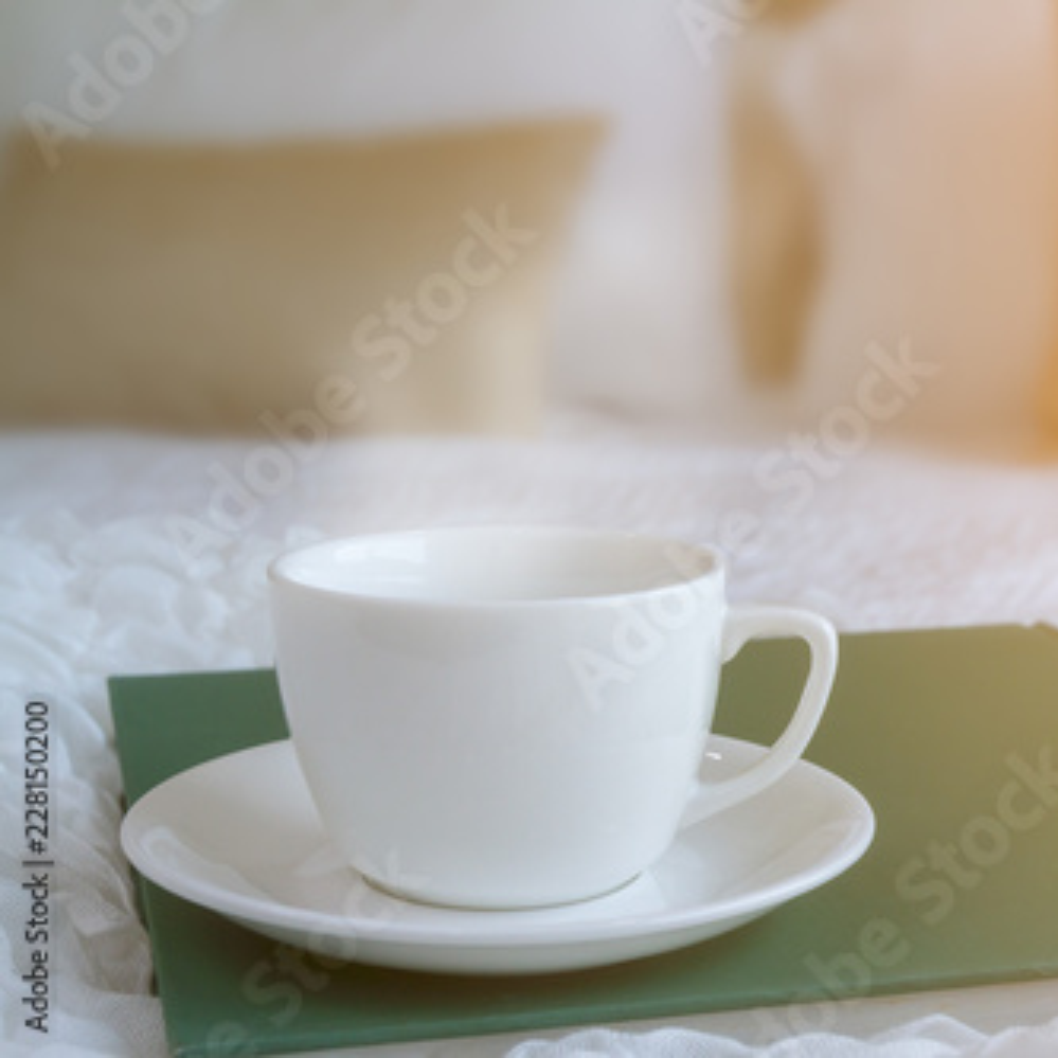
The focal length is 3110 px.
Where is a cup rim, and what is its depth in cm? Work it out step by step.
Pixel: (541, 532)
Edge pixels: (265, 570), (725, 563)
Size in the image = sqrt((725 - 265)^2 + (570 - 563)^2) = 460 px
Physical size ≈ 9.1 cm
Distance from the camera = focal length * physical size / size in the image = 3110 * 9.1 / 460 = 61.5 cm
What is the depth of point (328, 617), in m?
0.584
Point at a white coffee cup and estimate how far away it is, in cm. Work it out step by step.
Pixel: (519, 706)
Edge pixels: (284, 700), (824, 700)
Size in the image = 824 - 284 = 540 px
Physical size ≈ 10.2 cm
Distance from the camera = focal length * physical size / size in the image = 3110 * 10.2 / 540 = 58.7 cm
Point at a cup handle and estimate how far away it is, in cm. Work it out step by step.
Pixel: (802, 713)
Edge pixels: (713, 814), (805, 611)
Size in the image = sqrt((805 - 713)^2 + (814 - 611)^2) = 223 px
Physical size ≈ 4.5 cm
Distance from the camera = focal length * physical size / size in the image = 3110 * 4.5 / 223 = 62.8 cm
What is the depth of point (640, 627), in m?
0.583
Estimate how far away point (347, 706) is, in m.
0.586
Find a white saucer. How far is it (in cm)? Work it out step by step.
Pixel: (344, 916)
Edge pixels: (128, 853), (840, 872)
Size in the image = sqrt((840 - 128)^2 + (872 - 853)^2) = 712 px
Physical size ≈ 13.9 cm
Distance from the camera = focal length * physical size / size in the image = 3110 * 13.9 / 712 = 60.7 cm
